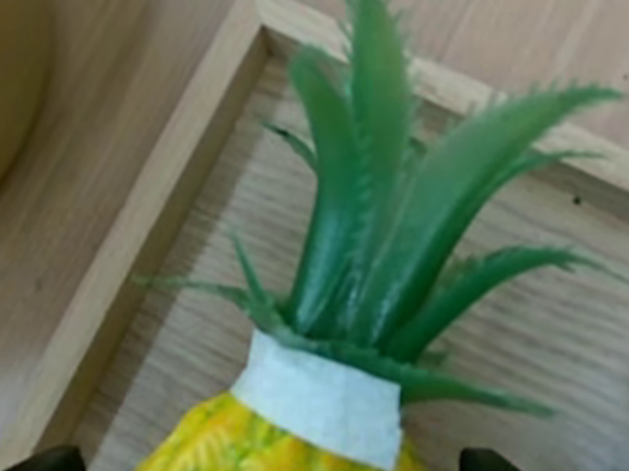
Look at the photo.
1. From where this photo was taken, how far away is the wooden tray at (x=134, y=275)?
144mm
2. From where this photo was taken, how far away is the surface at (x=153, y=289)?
154mm
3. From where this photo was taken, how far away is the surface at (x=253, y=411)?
97mm
